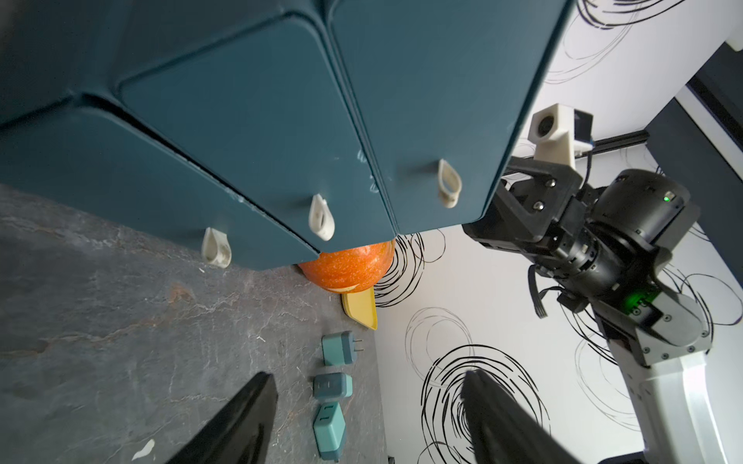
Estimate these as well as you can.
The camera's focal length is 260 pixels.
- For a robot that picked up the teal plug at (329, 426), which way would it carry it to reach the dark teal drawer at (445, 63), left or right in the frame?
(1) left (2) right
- (2) right
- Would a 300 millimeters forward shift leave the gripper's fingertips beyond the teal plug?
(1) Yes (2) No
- (1) Yes
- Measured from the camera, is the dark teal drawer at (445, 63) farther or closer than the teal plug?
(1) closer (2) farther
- (1) closer
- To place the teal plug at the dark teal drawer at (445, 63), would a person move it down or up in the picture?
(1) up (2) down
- (1) up
